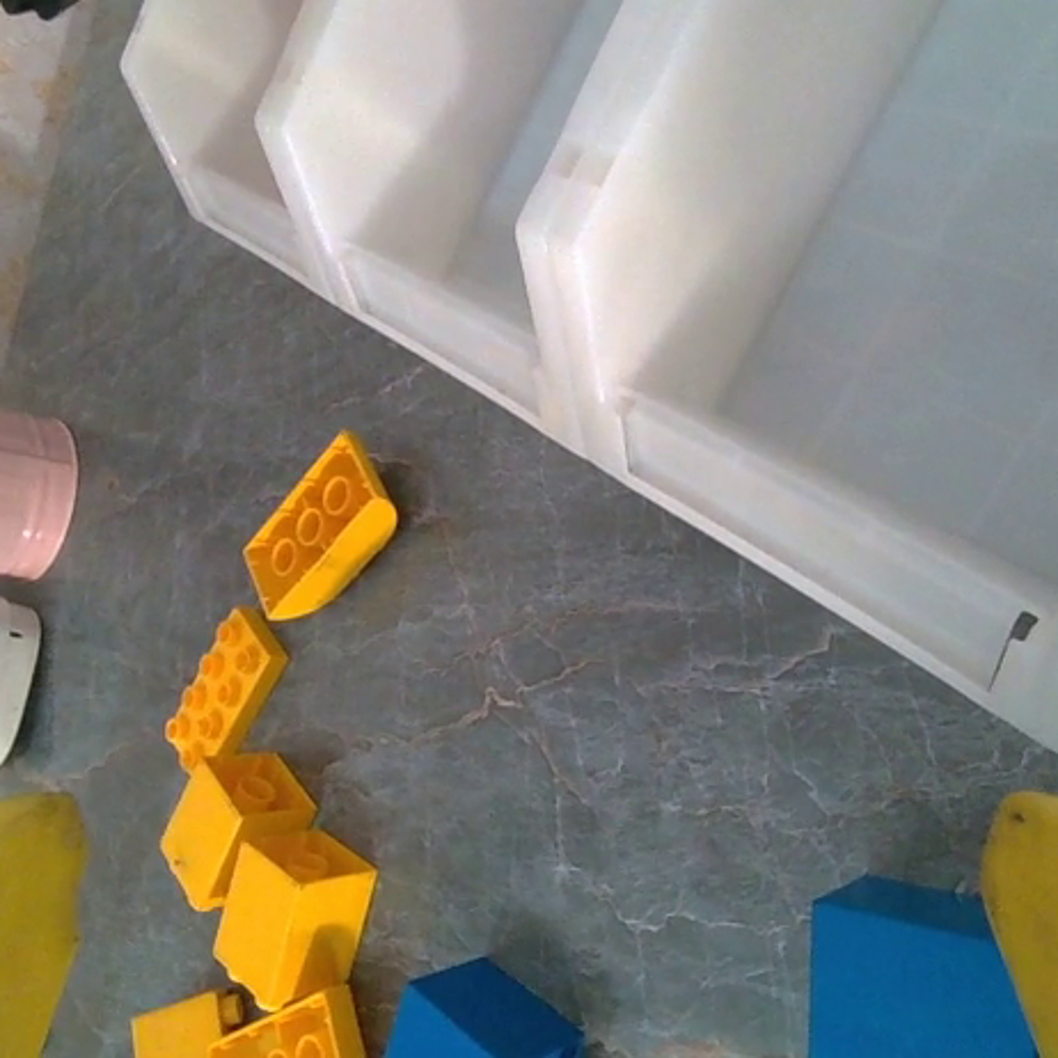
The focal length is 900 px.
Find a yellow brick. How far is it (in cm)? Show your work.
Pixel: (298, 903)
Edges: (225, 902), (360, 937)
Apparent size = √((360 − 225)² + (937 − 902)²) = 139 px
True size ≈ 4.4 cm
Depth = focal length × true size ÷ apparent size = 900 × 4.4 ÷ 139 = 28.5 cm
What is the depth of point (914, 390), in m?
0.207
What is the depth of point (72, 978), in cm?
38.8
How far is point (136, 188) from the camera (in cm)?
48.2
